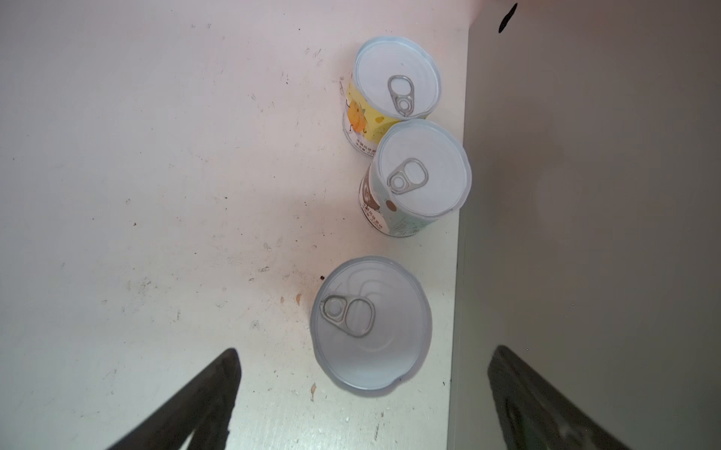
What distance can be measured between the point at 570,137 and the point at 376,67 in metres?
0.142

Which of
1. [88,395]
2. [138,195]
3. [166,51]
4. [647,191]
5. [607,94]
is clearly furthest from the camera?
[166,51]

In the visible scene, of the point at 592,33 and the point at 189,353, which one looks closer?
the point at 592,33

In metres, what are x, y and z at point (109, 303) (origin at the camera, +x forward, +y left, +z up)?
(0.176, 0.177, -0.054)

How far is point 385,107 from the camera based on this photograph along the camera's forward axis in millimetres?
194

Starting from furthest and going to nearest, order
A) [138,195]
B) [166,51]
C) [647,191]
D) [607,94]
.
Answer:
[166,51], [138,195], [607,94], [647,191]

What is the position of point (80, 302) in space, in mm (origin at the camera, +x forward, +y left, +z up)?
(173, 194, -52)

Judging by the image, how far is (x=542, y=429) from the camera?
64 mm

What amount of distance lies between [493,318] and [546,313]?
0.042m

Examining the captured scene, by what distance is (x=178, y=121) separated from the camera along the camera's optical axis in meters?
0.218

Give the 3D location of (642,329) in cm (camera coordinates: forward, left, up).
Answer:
(10.1, -11.2, -4.1)

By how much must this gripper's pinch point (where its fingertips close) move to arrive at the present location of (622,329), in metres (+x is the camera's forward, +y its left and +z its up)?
(0.013, -0.111, 0.008)

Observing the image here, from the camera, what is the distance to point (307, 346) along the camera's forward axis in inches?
7.65

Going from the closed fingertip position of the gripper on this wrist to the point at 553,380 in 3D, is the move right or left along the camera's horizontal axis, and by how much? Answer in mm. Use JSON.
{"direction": "right", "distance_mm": 100}

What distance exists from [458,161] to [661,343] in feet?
0.445

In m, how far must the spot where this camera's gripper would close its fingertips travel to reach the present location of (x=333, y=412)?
0.126

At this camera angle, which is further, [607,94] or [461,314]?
[461,314]

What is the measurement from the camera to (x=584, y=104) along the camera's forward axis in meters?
0.146

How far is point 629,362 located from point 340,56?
30.7 cm

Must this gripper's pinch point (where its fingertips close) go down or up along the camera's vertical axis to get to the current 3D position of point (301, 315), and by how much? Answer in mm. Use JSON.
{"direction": "down", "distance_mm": 19}

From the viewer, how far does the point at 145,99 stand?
0.217 metres

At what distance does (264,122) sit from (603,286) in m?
0.260

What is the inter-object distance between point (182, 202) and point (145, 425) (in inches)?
6.95

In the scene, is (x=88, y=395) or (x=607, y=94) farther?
(x=88, y=395)

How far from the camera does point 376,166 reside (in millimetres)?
179

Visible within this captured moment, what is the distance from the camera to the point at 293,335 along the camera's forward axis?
19.4 cm

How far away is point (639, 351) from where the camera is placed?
0.101m
